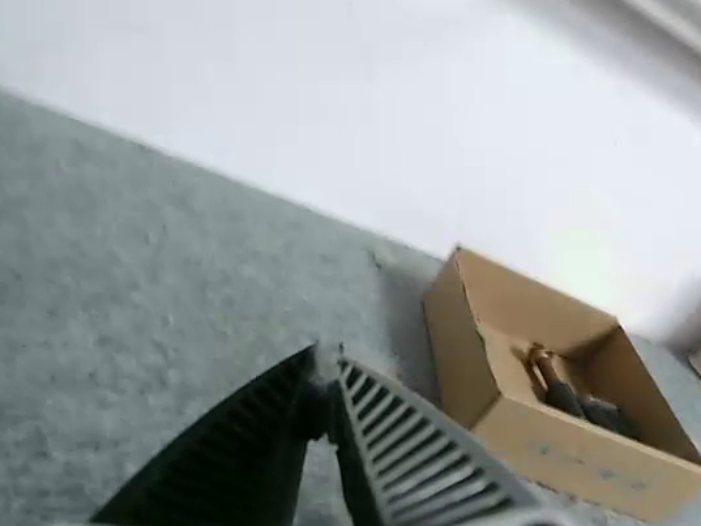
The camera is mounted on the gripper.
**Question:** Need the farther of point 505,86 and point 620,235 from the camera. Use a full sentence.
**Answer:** Given point 505,86 and point 620,235, the farther one from the lens is point 620,235.

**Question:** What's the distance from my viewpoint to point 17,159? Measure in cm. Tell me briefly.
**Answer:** The scene depth at point 17,159 is 34.9 cm.

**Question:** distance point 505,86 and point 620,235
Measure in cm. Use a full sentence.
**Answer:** The vector from point 505,86 to point 620,235 has a length of 19.1 cm.

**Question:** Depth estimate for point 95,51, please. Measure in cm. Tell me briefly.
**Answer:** From the lens, point 95,51 is about 40.0 cm away.

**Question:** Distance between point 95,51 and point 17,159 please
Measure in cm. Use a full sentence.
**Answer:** In the real scene, point 95,51 and point 17,159 are separated by 9.9 cm, point to point.

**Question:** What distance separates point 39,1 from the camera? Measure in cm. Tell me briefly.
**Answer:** Along the camera's viewing axis, point 39,1 is 38.0 cm out.

